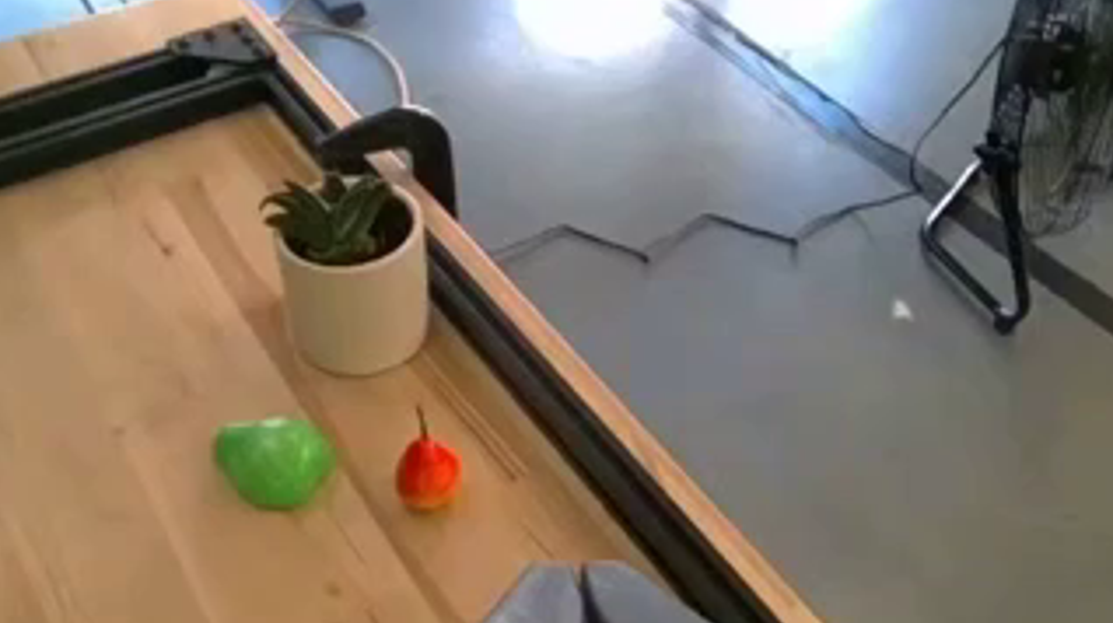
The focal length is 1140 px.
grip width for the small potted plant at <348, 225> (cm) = 7.1
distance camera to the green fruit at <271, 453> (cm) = 54.0
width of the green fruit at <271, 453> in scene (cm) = 5.6
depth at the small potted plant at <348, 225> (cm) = 56.5
